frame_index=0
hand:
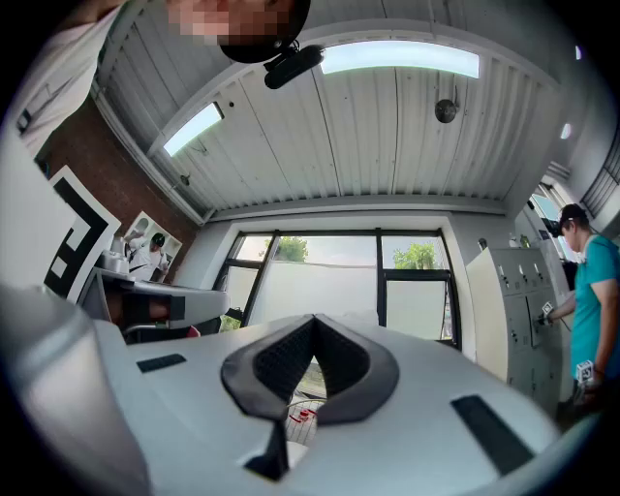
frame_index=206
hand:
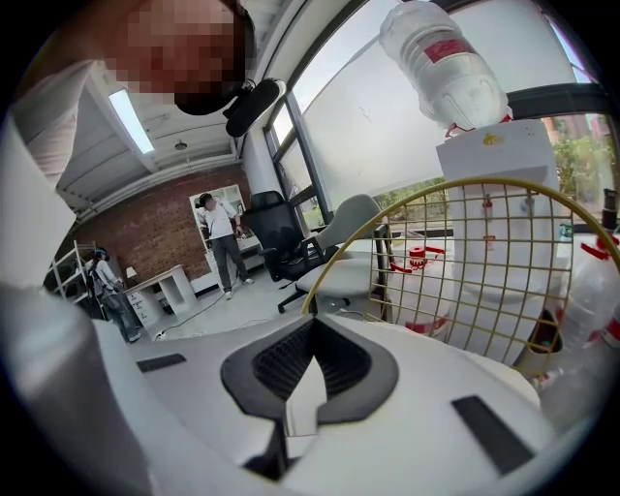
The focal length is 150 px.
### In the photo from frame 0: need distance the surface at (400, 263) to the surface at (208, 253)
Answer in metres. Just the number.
3.17

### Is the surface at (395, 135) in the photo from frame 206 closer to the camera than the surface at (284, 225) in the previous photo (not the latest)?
yes

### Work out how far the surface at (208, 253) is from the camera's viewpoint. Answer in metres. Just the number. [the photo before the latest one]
2.42

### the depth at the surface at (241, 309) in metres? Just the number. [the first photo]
2.02

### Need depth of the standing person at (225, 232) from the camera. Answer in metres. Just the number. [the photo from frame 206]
2.17

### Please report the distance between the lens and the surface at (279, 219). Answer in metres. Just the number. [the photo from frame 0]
2.30

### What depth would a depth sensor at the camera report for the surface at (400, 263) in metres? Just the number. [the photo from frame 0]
1.70

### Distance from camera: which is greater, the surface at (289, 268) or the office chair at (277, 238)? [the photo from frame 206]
office chair at (277, 238)

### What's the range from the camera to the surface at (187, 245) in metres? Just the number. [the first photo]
2.65

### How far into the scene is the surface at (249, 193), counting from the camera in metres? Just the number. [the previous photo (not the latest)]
2.30

